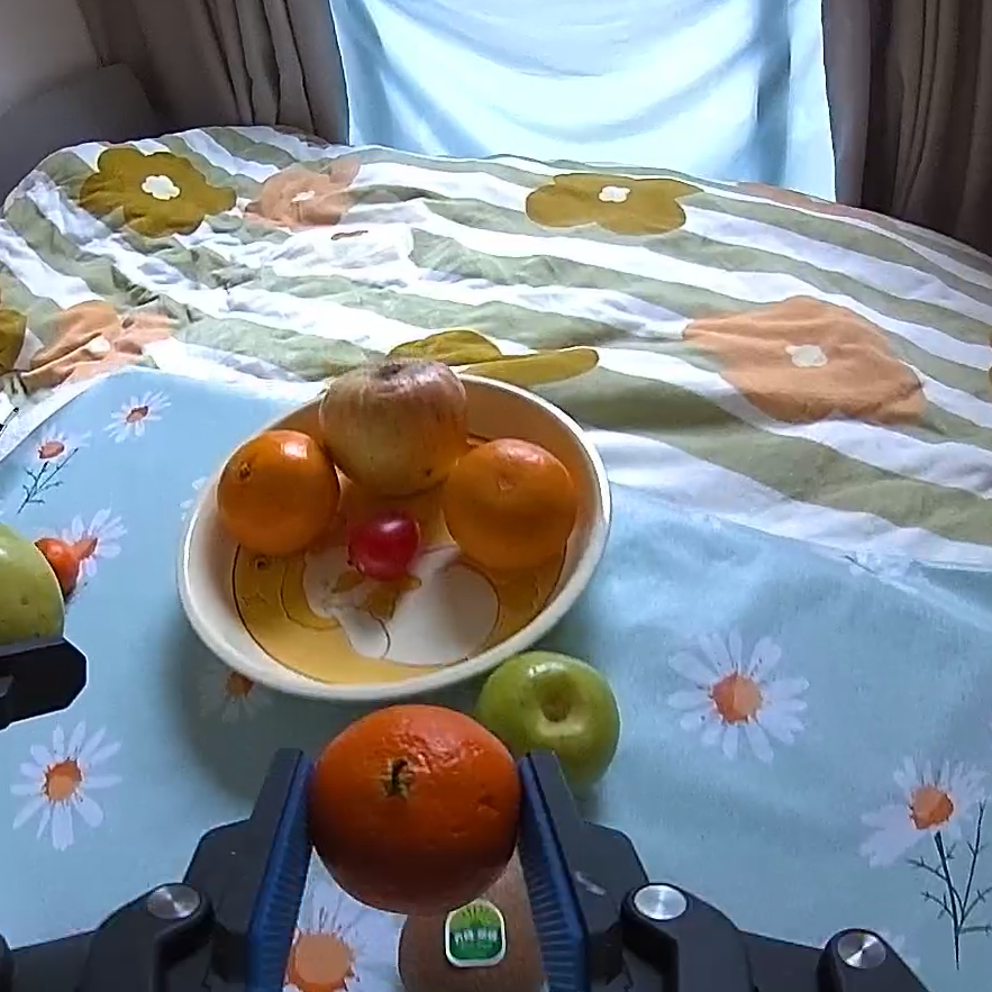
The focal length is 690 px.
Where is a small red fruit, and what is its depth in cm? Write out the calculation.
Position in the image: (384, 544)
Edges: (348, 545), (419, 545)
Size in pixels = 419 - 348 = 71 px
Actual size ≈ 3.1 cm
Distance from the camera = focal length · actual size / size in pixels = 690 · 3.1 / 71 = 30.1 cm
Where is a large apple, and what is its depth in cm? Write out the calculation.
Position in the image: (540, 701)
Edges: (490, 676), (617, 743)
Size in pixels = √((617 - 490)² + (743 - 676)²) = 144 px
Actual size ≈ 4.9 cm
Distance from the camera = focal length · actual size / size in pixels = 690 · 4.9 / 144 = 23.5 cm
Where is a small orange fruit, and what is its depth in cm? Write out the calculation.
Position in the image: (279, 483)
Edges: (222, 521), (333, 466)
Size in pixels = √((333 - 222)² + (521 - 466)²) = 124 px
Actual size ≈ 5.8 cm
Distance from the camera = focal length · actual size / size in pixels = 690 · 5.8 / 124 = 32.3 cm
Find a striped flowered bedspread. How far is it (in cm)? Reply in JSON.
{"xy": [784, 361], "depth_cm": 63.9}
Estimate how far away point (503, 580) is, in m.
0.304
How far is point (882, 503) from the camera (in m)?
0.511
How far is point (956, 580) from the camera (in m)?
0.276
